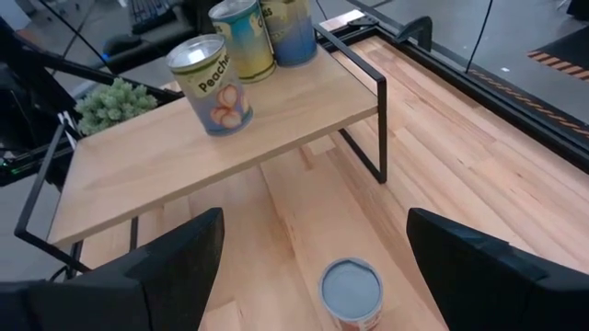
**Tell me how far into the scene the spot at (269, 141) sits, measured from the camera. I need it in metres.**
About 0.345 metres.

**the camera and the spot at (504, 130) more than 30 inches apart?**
no

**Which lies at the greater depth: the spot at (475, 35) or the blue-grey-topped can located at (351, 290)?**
The more distant is the spot at (475, 35).

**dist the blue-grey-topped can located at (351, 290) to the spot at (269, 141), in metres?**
About 0.183 metres, straight-line.

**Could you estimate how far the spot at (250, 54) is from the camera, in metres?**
It's about 0.407 metres away.

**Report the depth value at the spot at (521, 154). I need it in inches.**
I'd estimate 16.7 inches.

